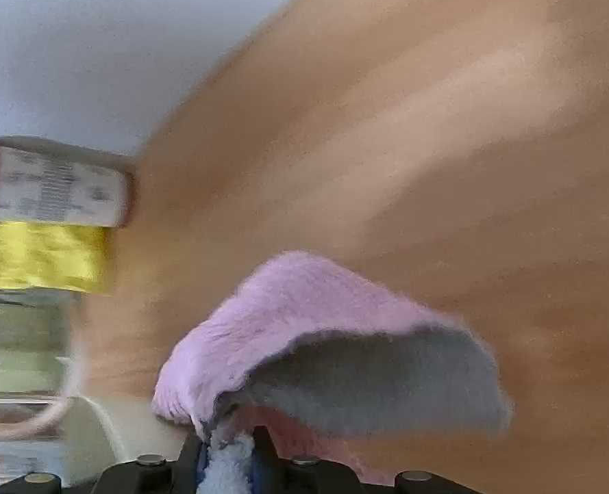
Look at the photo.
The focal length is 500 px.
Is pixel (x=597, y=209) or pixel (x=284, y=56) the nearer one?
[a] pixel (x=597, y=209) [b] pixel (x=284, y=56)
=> a
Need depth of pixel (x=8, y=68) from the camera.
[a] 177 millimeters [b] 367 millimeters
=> b
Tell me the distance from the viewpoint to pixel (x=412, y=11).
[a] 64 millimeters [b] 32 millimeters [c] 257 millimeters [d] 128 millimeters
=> c
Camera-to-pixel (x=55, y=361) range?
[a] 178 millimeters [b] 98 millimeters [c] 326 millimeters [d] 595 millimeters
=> d
